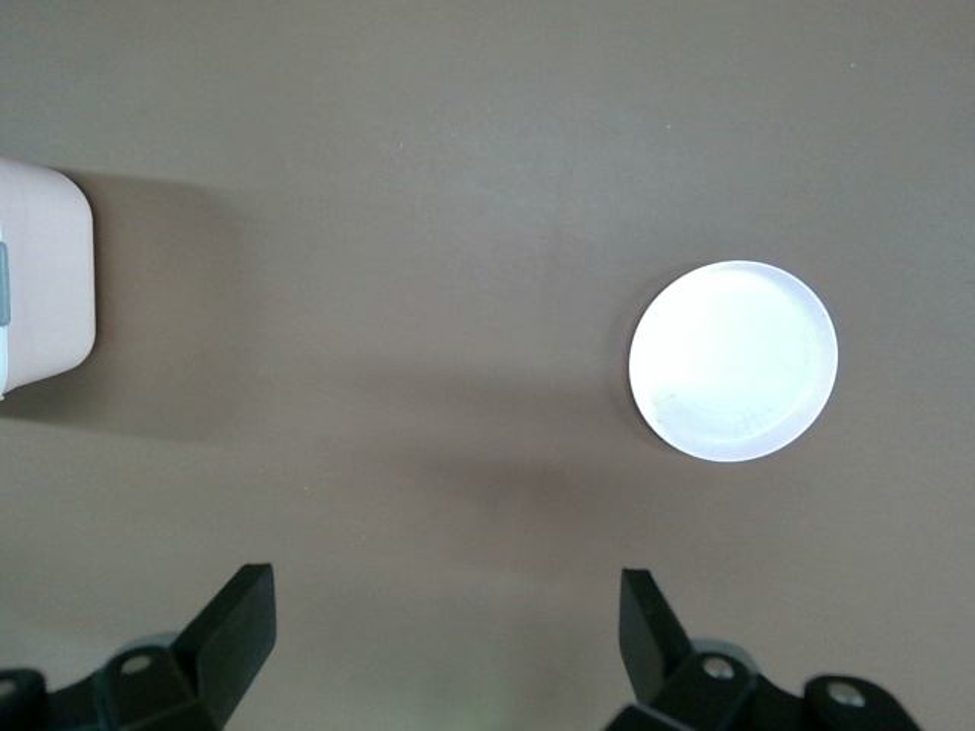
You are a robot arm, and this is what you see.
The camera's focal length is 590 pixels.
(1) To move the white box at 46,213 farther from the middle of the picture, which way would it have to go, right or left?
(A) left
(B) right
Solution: A
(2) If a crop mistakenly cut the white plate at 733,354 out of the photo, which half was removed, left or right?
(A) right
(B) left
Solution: A
